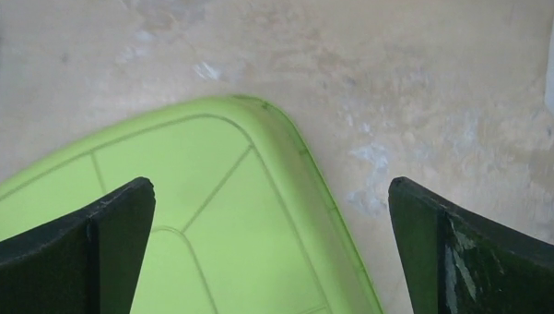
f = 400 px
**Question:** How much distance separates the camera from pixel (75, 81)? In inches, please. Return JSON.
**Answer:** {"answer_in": 14.3}

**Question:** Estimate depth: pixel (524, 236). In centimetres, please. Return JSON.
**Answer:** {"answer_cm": 9.0}

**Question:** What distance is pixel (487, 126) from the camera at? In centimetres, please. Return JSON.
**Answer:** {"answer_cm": 32.1}

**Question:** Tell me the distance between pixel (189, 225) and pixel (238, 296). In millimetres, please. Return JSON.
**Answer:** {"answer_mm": 53}

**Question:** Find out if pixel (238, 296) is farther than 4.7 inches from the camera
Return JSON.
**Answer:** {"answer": true}

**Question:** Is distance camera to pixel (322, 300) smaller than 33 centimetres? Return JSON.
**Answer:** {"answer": true}

